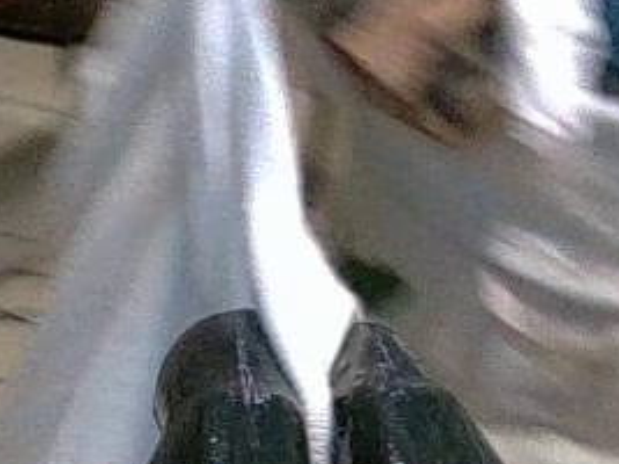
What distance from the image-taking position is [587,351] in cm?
56.7

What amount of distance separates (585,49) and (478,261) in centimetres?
14.4

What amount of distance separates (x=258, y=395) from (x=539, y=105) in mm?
423

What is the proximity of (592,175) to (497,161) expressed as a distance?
0.051 meters

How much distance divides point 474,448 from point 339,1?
1.633 ft

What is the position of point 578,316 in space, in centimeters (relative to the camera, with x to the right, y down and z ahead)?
(15.6, 5.0, 56.0)

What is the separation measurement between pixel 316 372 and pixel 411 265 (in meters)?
0.541

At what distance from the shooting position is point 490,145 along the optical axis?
52.5 cm

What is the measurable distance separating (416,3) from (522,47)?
7.3 centimetres

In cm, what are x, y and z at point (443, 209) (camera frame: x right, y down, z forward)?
(8.1, -1.3, 57.9)

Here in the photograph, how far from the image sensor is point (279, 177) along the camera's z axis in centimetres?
10.6

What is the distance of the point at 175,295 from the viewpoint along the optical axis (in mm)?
117

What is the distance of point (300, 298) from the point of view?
0.091 m

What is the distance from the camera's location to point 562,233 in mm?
545

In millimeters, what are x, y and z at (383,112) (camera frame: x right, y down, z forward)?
(43, -71, 564)

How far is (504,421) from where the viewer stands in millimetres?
616

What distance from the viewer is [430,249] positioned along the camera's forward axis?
0.603 m

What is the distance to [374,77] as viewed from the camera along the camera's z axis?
52.7 cm
